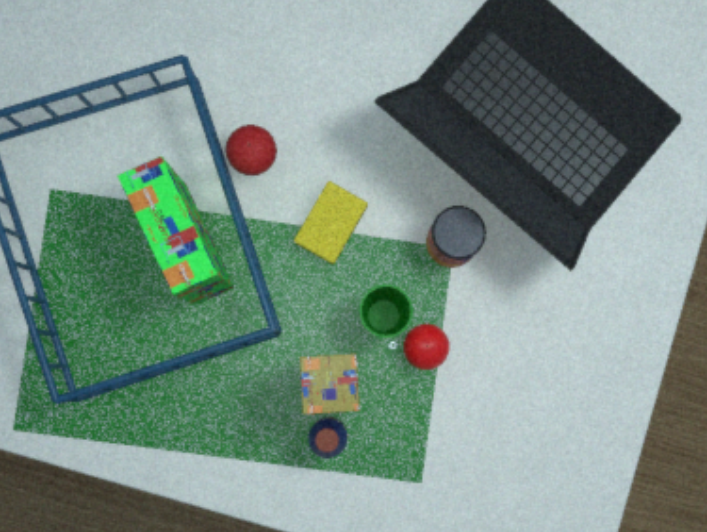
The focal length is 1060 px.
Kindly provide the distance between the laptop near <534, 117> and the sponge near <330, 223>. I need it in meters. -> 0.33 m
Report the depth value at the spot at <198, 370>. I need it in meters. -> 1.52 m
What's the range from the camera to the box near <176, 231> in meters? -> 1.33 m
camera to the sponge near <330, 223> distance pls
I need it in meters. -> 1.51 m
